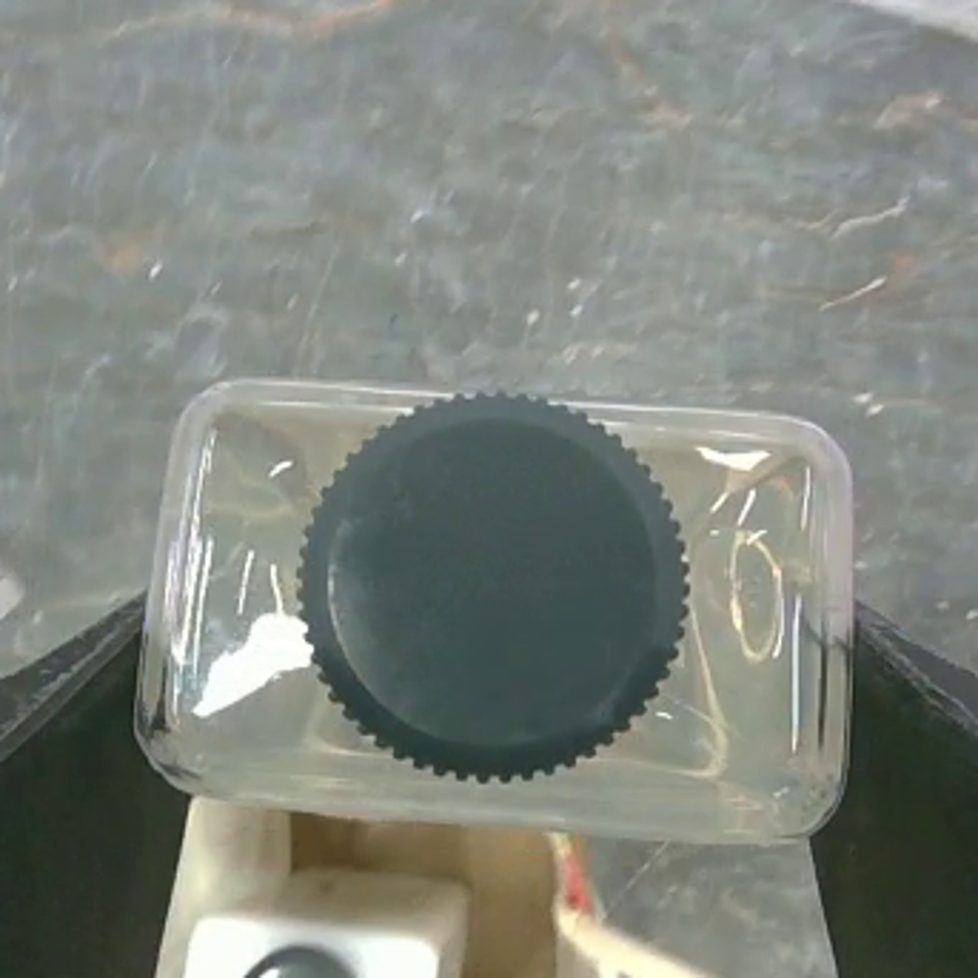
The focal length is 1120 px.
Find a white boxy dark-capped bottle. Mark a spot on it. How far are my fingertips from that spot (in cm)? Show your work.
Where the fingertips would meet: at (493, 614), depth ≈ 14.9 cm
White boxy dark-capped bottle: at (434, 605), depth ≈ 10.9 cm
Ahead = object depth − fingertip depth = 10.9 − 14.9 = -4.0 cm
Right of the fingertips ≈ -0.5 cm
Down from the fingertips ≈ -0.5 cm
Distance = √(ahead² + right² + down²) = √((-4.0)² + (-0.5)² + (-0.5)²) = 4.1 cm
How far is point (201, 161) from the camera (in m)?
0.568
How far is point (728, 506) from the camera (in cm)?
12.5
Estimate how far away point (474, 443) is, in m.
0.111
